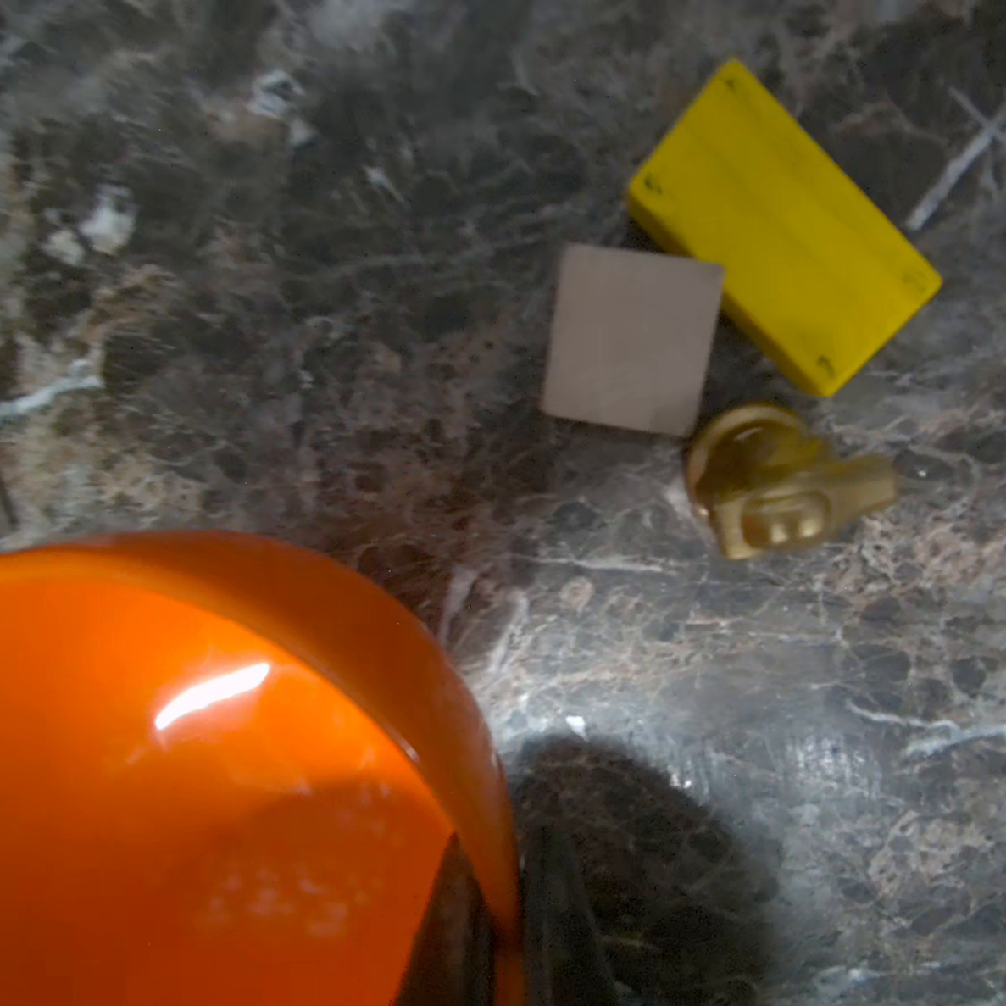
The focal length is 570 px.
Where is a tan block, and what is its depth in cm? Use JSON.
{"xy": [631, 338], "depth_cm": 10.8}
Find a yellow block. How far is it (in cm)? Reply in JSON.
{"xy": [784, 228], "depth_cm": 11.4}
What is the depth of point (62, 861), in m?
0.110
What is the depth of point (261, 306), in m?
0.148
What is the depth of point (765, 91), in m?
0.110
